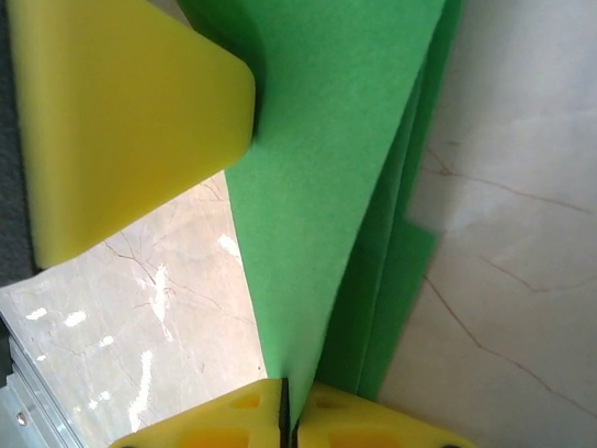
Need depth of the point at <214, 149> from the camera. No need to be exact. -> About 6 cm from the camera.
Is the point at <268, 447> or is the point at <4, 371> the farther one from the camera? -> The point at <4, 371> is further away.
How far from the camera would you say the point at <365, 376> is? No need to be exact. -> Depth: 8 cm.
Need depth of the point at <453, 433> from the camera. No need to be exact. -> Close to 7 cm.
Depth estimate for the point at <300, 221>, please. No need to be exact. -> That's 7 cm.
Please verify whether the lens is less than 4.7 cm from the point at <358, 238>. Answer yes or no. -> No
The point at <453, 433> is how far from the point at <300, 221>? No need to be exact. -> Just about 4 cm.
Now find how far the point at <268, 447> is from the point at <358, 238>. No need to be exact. -> I get 3 cm.
